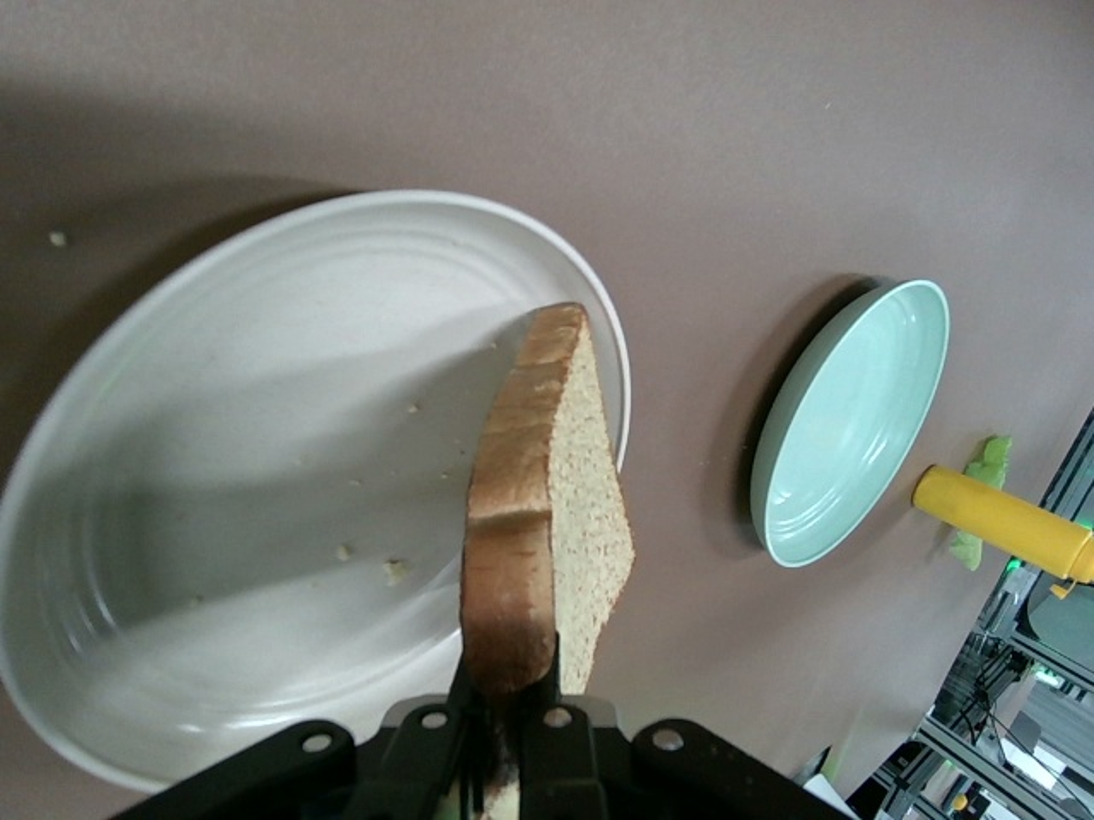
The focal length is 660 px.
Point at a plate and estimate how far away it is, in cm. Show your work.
Pixel: (233, 504)
Opposite edges: (82, 764), (504, 206)
Span in the image = sqrt((504 - 82)^2 + (764 - 206)^2) = 700 px
True span: about 19.3 cm
Distance from the camera = focal length * true span / span in the image = 660 * 19.3 / 700 = 18.2 cm
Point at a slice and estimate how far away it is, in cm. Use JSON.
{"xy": [549, 554], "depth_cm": 12.5}
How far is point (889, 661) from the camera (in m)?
0.918
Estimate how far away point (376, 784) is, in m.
0.093
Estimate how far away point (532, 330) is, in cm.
21.3
